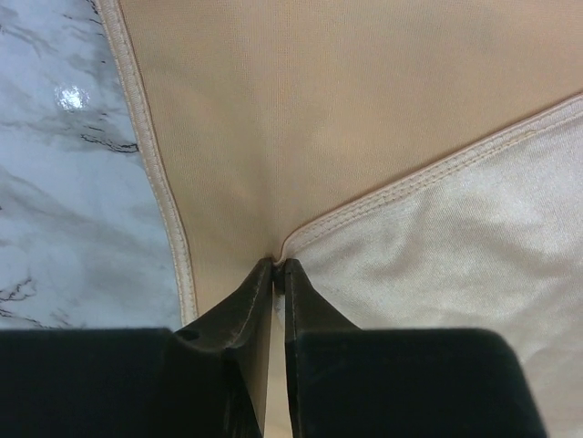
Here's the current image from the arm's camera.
Operator: quick q: the spot at pixel (536, 193) under 0.066m from the cam?
(A) No
(B) Yes
Robot: (A)
Operator: Say how far the spot at pixel (287, 414) is from the spot at pixel (271, 37).
(A) 0.185m
(B) 0.348m
(C) 0.099m
Robot: (A)
Operator: Taking depth into account, what's the distance between the spot at pixel (249, 415) and the spot at pixel (536, 193)?
(A) 0.287m
(B) 0.132m
Robot: (B)
Operator: In this picture, how far from the camera is the spot at pixel (271, 37)?
(A) 0.079m
(B) 0.114m
(C) 0.165m
Robot: (B)
Operator: Check if the spot at pixel (183, 244) is closer to camera than the spot at pixel (342, 36).
(A) No
(B) Yes
Robot: (A)
Operator: am i right that the spot at pixel (408, 20) is further from camera than the spot at pixel (287, 414)
(A) No
(B) Yes
Robot: (A)
Operator: What distance separates the spot at pixel (249, 415) from the camera?
(A) 0.036m
(B) 0.074m
Robot: (B)
Operator: How far is the spot at pixel (183, 244) away from the spot at pixel (342, 36)?
(A) 0.099m
(B) 0.164m
(C) 0.272m
Robot: (A)
